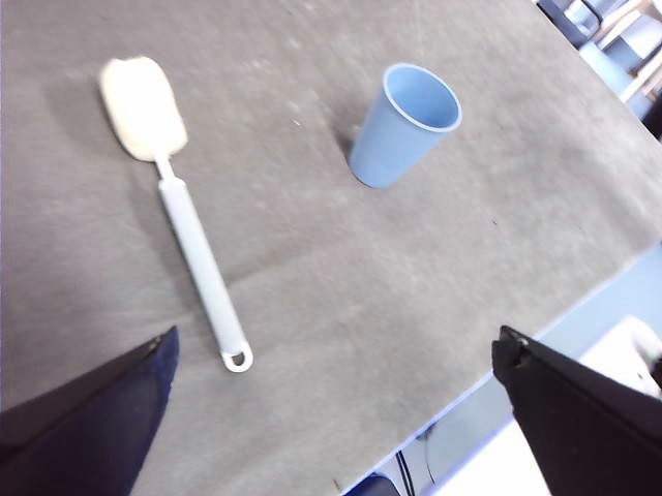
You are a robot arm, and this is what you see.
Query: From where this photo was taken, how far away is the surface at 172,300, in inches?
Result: About 14 inches.
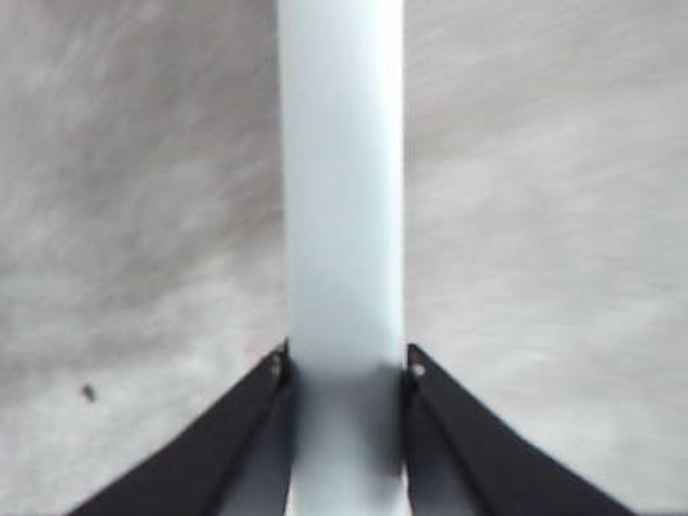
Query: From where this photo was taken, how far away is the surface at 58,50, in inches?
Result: About 8 inches.
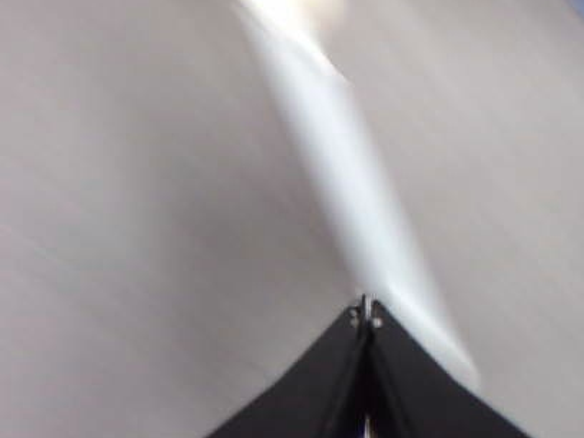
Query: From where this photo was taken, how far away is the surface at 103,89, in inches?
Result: About 14 inches.
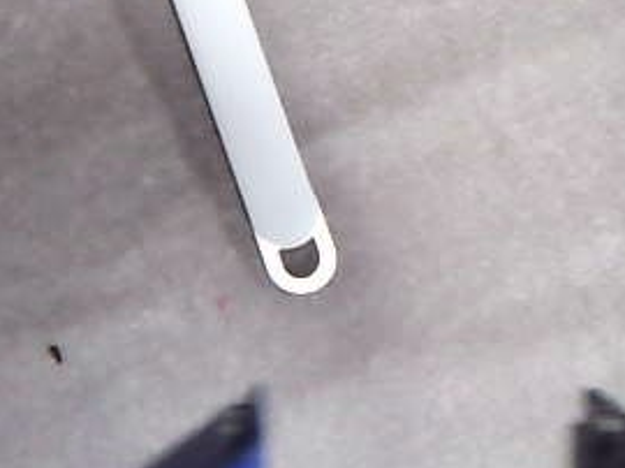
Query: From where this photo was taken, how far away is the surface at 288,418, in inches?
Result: About 11 inches.
